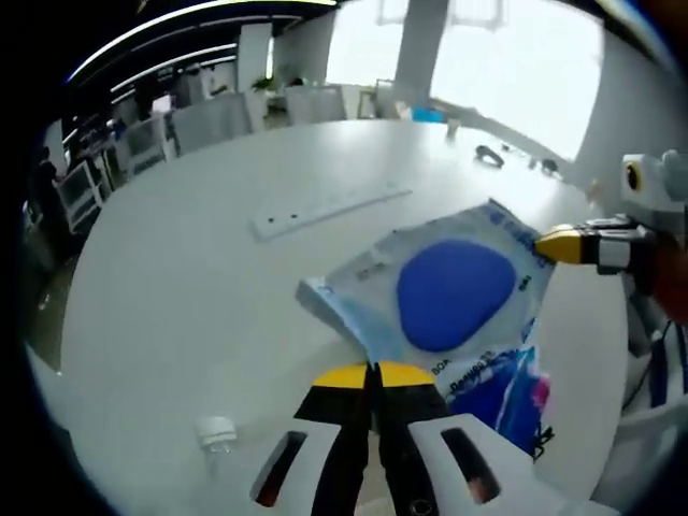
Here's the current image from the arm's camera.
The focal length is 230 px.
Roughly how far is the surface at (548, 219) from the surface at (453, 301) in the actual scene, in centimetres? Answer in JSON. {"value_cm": 57.3}
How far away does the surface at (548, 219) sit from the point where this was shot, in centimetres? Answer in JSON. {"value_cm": 47.3}
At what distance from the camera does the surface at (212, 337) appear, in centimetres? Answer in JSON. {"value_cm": 17.8}
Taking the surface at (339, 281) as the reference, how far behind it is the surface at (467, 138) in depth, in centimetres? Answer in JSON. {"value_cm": 84.3}
